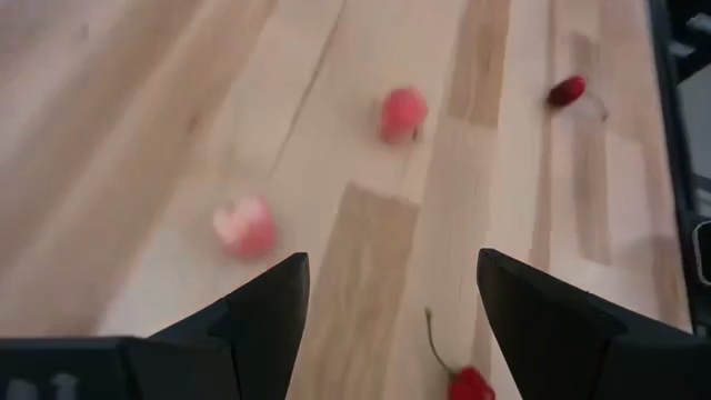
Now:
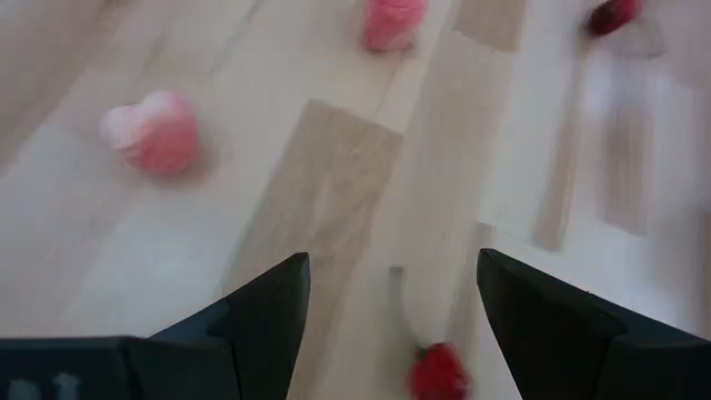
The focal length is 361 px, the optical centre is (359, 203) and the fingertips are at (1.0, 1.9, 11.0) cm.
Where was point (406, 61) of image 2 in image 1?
[415, 147]
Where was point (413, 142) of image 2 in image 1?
[427, 210]
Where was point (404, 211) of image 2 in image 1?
[428, 265]
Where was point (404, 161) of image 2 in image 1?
[422, 226]
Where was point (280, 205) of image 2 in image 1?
[335, 271]
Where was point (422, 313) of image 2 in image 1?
[450, 347]
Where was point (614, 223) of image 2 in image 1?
[588, 256]
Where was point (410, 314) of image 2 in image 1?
[440, 349]
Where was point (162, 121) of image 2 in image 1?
[252, 220]
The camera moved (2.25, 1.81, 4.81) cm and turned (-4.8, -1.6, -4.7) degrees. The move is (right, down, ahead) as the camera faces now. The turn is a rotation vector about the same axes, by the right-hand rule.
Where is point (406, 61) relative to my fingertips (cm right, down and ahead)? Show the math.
Same point in image 1: (415, 147)
Lens distortion: small
With the camera's turn undone = (415, 147) rotated by (4.8, 1.6, 4.7) degrees = (432, 121)
Disparity in y = 121 - 61 = 60 px
Pixels from centre = 121 - 203 = -82 px
Depth = (focal length × move down - pixels from centre × move ahead) / disparity = (361 × 1.81 - (-82) × 4.81) / 60 = (653.41 - (-394.42)) / 60 = 1047.83 / 60 = 17.5 cm
Right of the camera = (x - centre x) × depth / focal length = (406 - 359) × 17.5 / 361 = 2.3 cm
Down from the camera = (y - centre y) × depth / focal length = (61 - 203) × 17.5 / 361 = -6.9 cm
From the fingertips = (right, down, depth) - fingertips = (2.3, -6.9, 17.5) - (1.0, 1.9, 11.0) = (1.3, -8.8, 6.5) cm
Between the fingers? no
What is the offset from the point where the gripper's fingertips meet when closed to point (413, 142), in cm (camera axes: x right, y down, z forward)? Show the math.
Same point in image 1: (427, 210)
Lens distortion: small
With the camera's turn undone = (427, 210) rotated by (4.8, 1.6, 4.7) degrees = (438, 186)
Disparity in y = 186 - 142 = 44 px
Pixels from centre = 186 - 203 = -17 px
Depth = (focal length × move down - pixels from centre × move ahead) / disparity = (361 × 1.81 - (-17) × 4.81) / 44 = (653.41 - (-81.77)) / 44 = 735.18 / 44 = 16.7 cm
Right of the camera = (x - centre x) × depth / focal length = (413 - 359) × 16.7 / 361 = 2.5 cm
Down from the camera = (y - centre y) × depth / focal length = (142 - 203) × 16.7 / 361 = -2.8 cm
From the fingertips = (right, down, depth) - fingertips = (2.5, -2.8, 16.7) - (1.0, 1.9, 11.0) = (1.5, -4.7, 5.7) cm
Between the fingers? no
